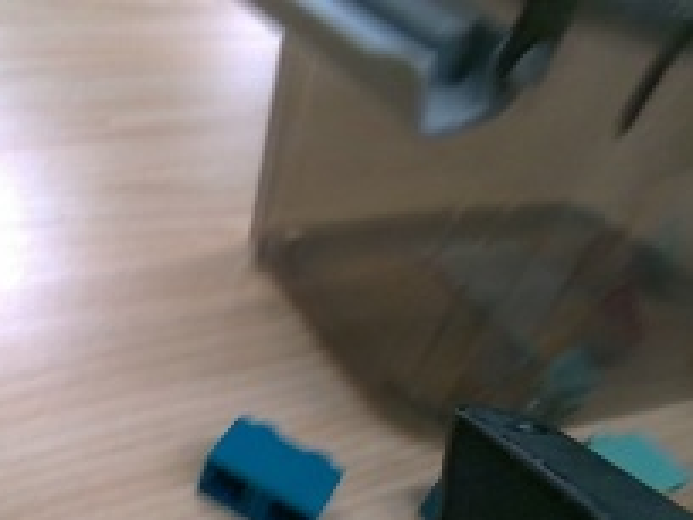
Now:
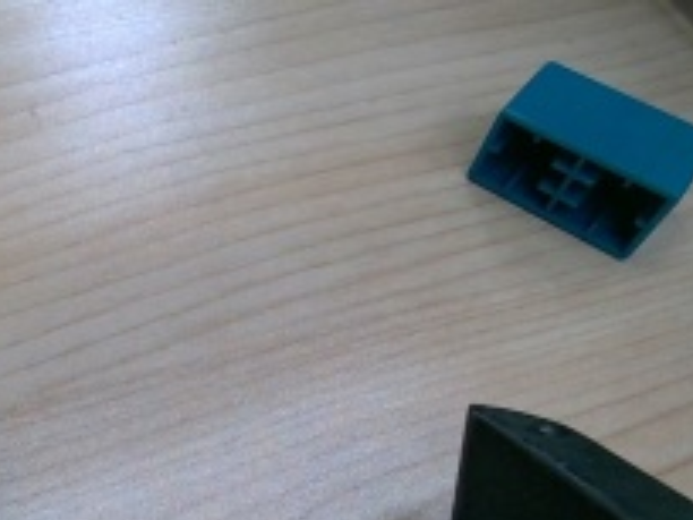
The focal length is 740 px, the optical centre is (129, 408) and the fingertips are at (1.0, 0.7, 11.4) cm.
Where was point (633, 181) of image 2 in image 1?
[288, 506]
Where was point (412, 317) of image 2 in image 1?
out of view
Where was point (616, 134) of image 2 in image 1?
[280, 471]
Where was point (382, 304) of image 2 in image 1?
out of view
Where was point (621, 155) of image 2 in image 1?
[282, 487]
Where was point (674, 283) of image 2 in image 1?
out of view
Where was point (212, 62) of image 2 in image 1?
[24, 402]
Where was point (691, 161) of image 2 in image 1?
[324, 490]
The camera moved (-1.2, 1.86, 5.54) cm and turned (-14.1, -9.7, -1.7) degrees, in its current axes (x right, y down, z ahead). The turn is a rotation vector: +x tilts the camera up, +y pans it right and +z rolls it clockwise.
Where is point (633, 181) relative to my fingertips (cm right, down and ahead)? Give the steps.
In image 1: (288, 506)
Lens distortion: small
Without the rotation = (288, 506) rotated by (14.1, 9.7, 1.7) degrees = (425, 330)
Disparity in x = 425 − 633 = -208 px
Pixels from centre = 425 − 129 = 296 px
Depth = (focal length × move right − pixels from centre × move ahead) / disparity = (740 × (-1.2) − 296 × 5.54) / (-208) = (-888 − 1639.84) / (-208) = -2527.84 / (-208) = 12.2 cm
Right of the camera = (x − centre x) × depth / focal length = (633 − 129) × 12.2 / 740 = 8.3 cm
Down from the camera = (y − centre y) × depth / focal length = (181 − 408) × 12.2 / 740 = -3.7 cm
From the fingertips = (right, down, depth) − fingertips = (8.3, -3.7, 12.2) − (1.0, 0.7, 11.4) = (7.3, -4.4, 0.8) cm
Is that point where the fingertips would close? no
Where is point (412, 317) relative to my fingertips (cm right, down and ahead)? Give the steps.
In image 1: out of view, so can't triangulate
Depth by eye ≈ 12.4 cm
Right of the camera = (x − centre x) × depth / focal length = (412 − 129) × 12.4 / 740 = 4.7 cm
Down from the camera = (y − centre y) × depth / focal length = (317 − 408) × 12.4 / 740 = -1.5 cm
From the fingertips = (right, down, depth) − fingertips = (4.7, -1.5, 12.4) − (1.0, 0.7, 11.4) = (3.7, -2.2, 1.0) cm
Is that point where the fingertips would close? no
